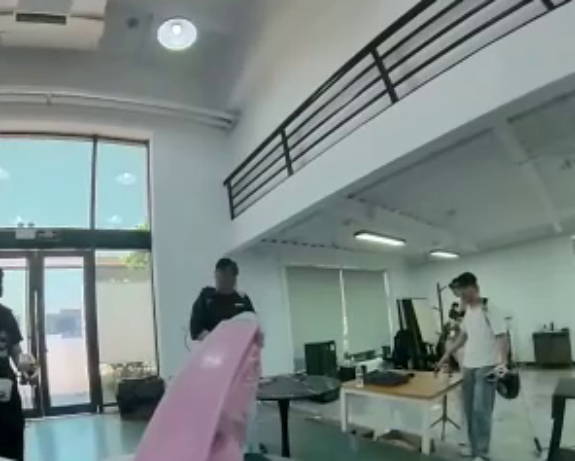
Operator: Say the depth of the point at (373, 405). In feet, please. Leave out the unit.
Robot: 11.0
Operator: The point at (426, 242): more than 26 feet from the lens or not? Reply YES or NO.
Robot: NO.
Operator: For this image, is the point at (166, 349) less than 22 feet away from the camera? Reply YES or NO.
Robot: YES.
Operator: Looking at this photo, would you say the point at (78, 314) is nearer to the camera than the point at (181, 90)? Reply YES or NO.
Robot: YES.
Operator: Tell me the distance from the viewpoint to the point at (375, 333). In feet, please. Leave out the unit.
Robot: 18.8
